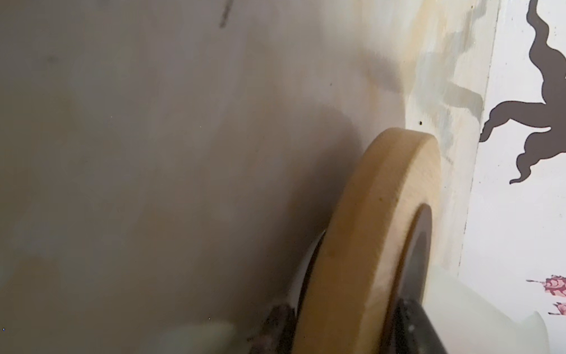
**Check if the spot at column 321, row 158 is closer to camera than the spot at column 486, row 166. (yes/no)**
Yes.

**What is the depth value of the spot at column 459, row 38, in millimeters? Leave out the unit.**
196

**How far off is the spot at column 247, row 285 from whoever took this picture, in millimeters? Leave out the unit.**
93

